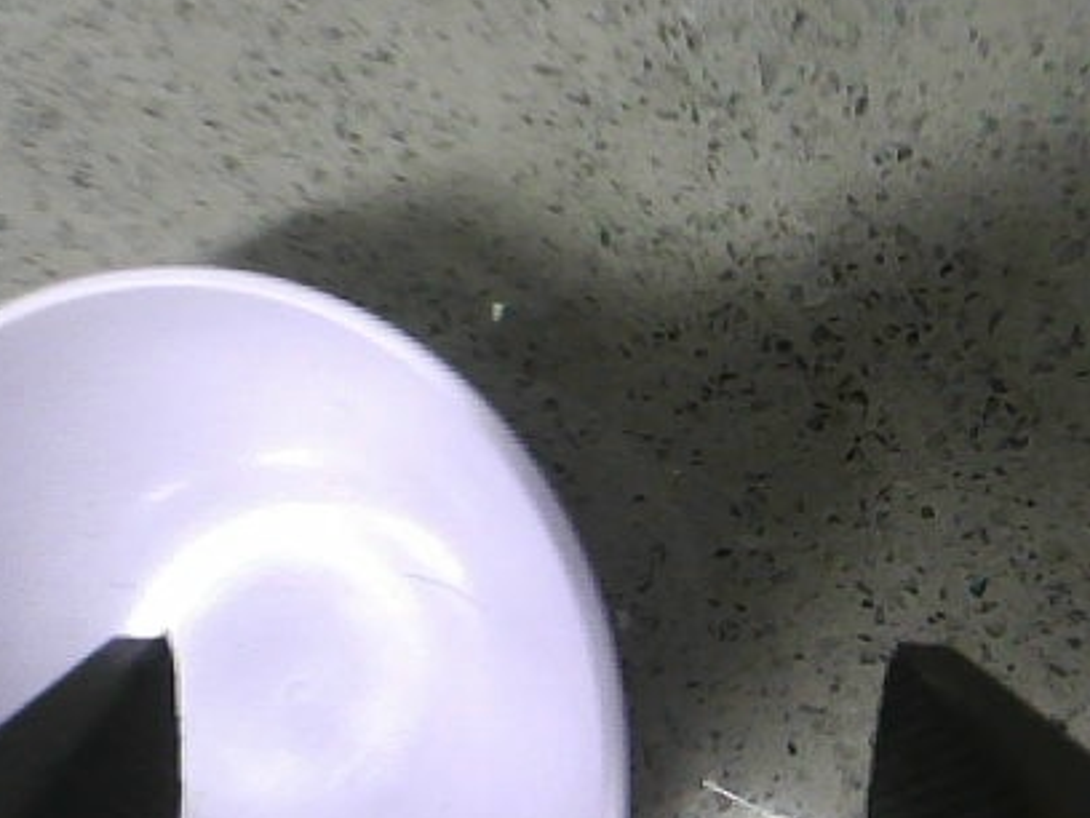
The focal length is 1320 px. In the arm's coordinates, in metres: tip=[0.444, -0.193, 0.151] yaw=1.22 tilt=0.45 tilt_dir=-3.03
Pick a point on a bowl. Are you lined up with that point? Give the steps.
Bowl: at (220, 461)
Spot straight below the gripper: (636, 625)
Gap right in the picture: about -0.066 m
Gap up in the picture: about 0.023 m
Picture right, in the arm's axes = (cos(yaw), sin(yaw)) = (cos(1.22), sin(1.22)) = (0.344, 0.939)
Picture up, in the arm's axes = (-sin(yaw), cos(yaw)) = (-0.939, 0.344)
Move = gap right * picture right + gap up * picture up = -0.066 * (0.344, 0.939) + 0.023 * (-0.939, 0.344) = (-0.044, -0.054) m
New position = tip + move = (0.444, -0.193) + (-0.044, -0.054) = (0.400, -0.247) m
Length of the move = sqrt((-0.044)^2 + (-0.054)^2) = 0.070 m
Lined up (within 0.02 m)? 0.070 >= 0.02, so no
